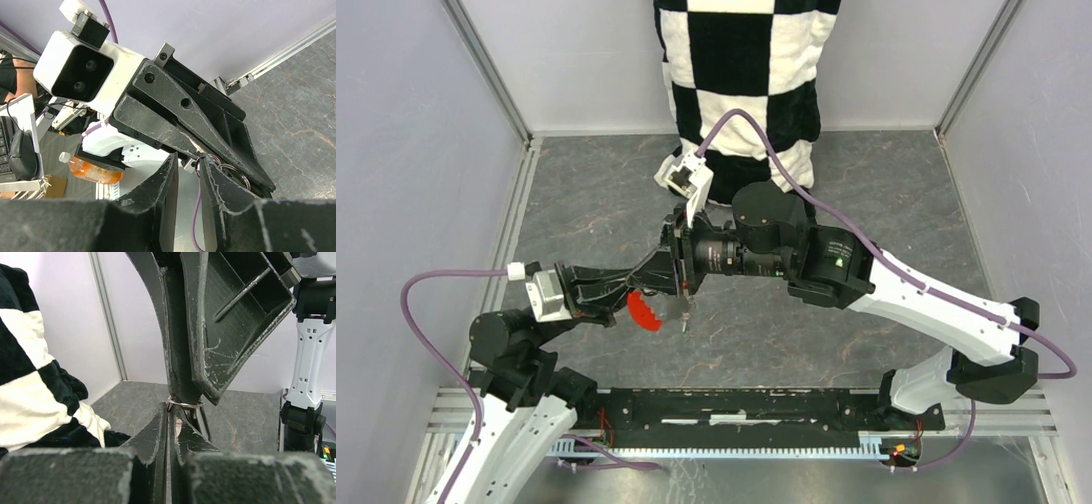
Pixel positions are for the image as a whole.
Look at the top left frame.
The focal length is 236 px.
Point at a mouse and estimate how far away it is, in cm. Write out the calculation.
Location: (21, 157)
Edges: (23, 131), (23, 180)
Apparent span = 180 − 131 = 49 px
True span ≈ 9.6 cm
Distance = focal length × true span / apparent span = 236 × 9.6 / 49 = 46.2 cm
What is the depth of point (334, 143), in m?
0.48
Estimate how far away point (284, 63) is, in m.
0.62
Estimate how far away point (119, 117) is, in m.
0.17
